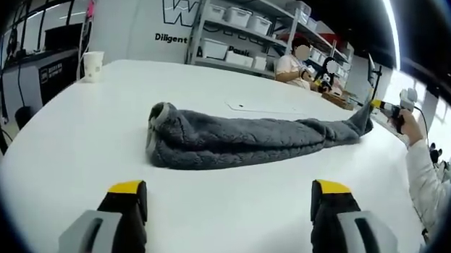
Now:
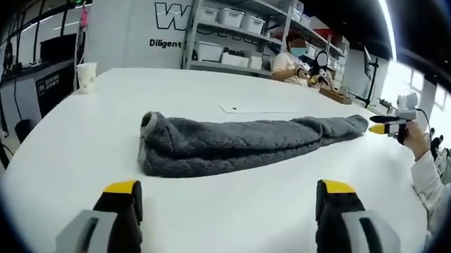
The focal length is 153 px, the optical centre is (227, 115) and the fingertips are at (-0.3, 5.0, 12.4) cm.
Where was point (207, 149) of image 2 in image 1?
[217, 143]
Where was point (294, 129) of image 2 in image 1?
[299, 129]
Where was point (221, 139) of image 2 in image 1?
[232, 133]
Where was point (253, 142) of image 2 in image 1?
[262, 138]
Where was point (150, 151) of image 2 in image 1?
[160, 141]
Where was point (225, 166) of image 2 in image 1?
[234, 160]
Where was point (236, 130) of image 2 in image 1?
[245, 126]
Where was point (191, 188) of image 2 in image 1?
[198, 181]
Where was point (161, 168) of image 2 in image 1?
[170, 160]
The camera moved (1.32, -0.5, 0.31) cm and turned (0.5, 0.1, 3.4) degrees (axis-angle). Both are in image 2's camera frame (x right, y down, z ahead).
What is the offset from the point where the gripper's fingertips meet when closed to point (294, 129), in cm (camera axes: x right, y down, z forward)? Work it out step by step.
Same point in image 1: (299, 129)
Lens distortion: small
With the camera's turn undone = (299, 129) rotated by (-0.5, -0.1, -3.4) degrees = (299, 126)
Disparity in x = 299 − 294 = 5 px, too small to triangulate
Estimated depth ≈ 26.1 cm
Right of the camera ≈ 12.4 cm
Down from the camera ≈ 2.7 cm
From the fingertips = (right, down, depth) − fingertips = (12.4, 2.7, 26.1) − (-0.3, 5.0, 12.4) = (12.7, -2.3, 13.7) cm
Between the fingers? no
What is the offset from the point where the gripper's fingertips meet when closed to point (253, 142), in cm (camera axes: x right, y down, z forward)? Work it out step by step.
Same point in image 1: (262, 138)
Lens distortion: small
With the camera's turn undone = (262, 138) rotated by (-0.5, -0.1, -3.4) degrees = (263, 137)
Disparity in x = 263 − 253 = 10 px
Pixels from centre = 263 − 227 = 36 px
Depth = (focal length × move right − pixels from centre × move ahead) / disparity = (153 × 1.32 − 36 × 0.31) / 10 = (201.96 − 11.16) / 10 = 190.8 / 10 = 19.1 cm
Right of the camera = (x − centre x) × depth / focal length = (253 − 227) × 19.1 / 153 = 3.2 cm
Down from the camera = (y − centre y) × depth / focal length = (142 − 115) × 19.1 / 153 = 3.4 cm
From the fingertips = (right, down, depth) − fingertips = (3.2, 3.4, 19.1) − (-0.3, 5.0, 12.4) = (3.5, -1.6, 6.7) cm
Between the fingers? no
